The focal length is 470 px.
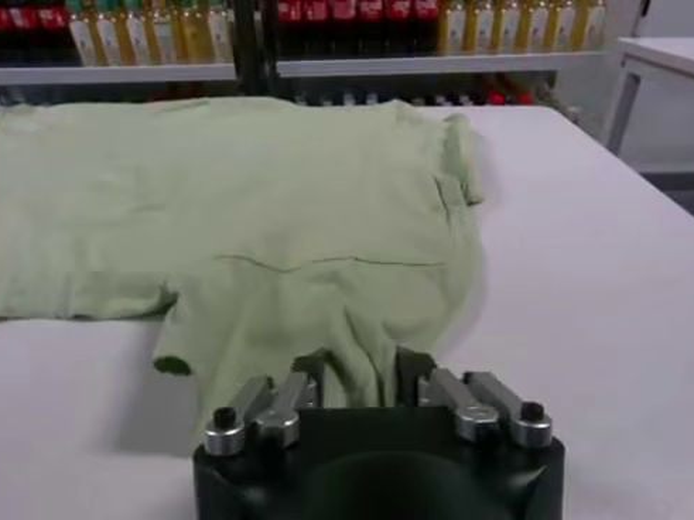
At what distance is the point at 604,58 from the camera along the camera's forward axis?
1.26m

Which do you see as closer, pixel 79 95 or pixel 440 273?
pixel 440 273

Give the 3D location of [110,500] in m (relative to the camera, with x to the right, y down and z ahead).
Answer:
(-0.096, 0.098, 0.189)

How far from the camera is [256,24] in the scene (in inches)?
45.09

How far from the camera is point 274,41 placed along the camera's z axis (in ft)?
4.04

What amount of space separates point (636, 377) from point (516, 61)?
123.2 centimetres

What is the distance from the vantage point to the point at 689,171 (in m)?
2.20

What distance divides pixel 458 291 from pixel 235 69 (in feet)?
3.84

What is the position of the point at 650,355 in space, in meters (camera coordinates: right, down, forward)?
(0.160, 0.050, 0.243)

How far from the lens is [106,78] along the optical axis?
1294 millimetres

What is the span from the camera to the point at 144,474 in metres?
0.20

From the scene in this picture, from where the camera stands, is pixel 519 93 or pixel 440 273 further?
pixel 519 93

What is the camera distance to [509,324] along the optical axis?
26.7 centimetres

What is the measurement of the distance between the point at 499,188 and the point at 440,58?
3.196 feet

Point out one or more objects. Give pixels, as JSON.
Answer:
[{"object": "sleeve", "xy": [356, 375]}, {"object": "shirt", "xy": [248, 212]}]

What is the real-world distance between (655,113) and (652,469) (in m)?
2.35

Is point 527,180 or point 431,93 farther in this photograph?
point 431,93

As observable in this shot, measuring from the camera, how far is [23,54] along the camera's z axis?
1.28 m
